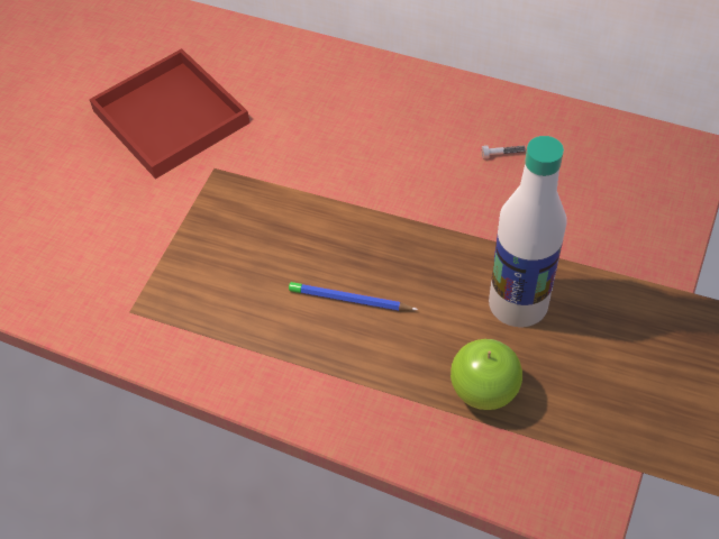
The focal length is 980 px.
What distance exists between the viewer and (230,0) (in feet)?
4.799

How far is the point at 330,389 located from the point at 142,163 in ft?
1.226

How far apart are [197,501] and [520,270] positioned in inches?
41.27

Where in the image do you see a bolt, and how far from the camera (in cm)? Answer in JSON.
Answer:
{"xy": [500, 151], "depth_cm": 111.1}

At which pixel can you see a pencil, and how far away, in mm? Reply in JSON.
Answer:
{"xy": [348, 297], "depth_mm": 1005}

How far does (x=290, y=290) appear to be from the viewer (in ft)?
3.336

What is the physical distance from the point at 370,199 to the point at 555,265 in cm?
25.3

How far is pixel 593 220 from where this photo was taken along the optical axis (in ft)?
3.485

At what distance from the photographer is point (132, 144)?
1.125 meters

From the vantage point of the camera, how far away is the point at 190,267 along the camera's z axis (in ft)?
3.428

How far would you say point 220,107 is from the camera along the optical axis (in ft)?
3.869

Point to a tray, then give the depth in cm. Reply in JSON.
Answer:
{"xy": [169, 112], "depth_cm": 117.7}

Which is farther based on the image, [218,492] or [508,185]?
[218,492]

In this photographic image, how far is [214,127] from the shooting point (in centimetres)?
113.5

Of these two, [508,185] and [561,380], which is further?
[508,185]

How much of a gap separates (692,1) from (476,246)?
0.406 metres

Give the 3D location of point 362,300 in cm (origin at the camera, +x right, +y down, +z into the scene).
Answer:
(0.3, 3.2, 100.3)

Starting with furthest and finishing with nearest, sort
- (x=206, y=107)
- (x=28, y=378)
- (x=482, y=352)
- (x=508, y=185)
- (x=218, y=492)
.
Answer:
(x=28, y=378) > (x=218, y=492) > (x=206, y=107) > (x=508, y=185) > (x=482, y=352)

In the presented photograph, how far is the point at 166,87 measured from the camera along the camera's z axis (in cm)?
120.3

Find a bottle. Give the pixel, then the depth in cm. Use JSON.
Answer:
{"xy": [529, 238], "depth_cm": 87.2}

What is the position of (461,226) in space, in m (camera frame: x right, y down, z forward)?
(0.110, -0.047, 1.064)
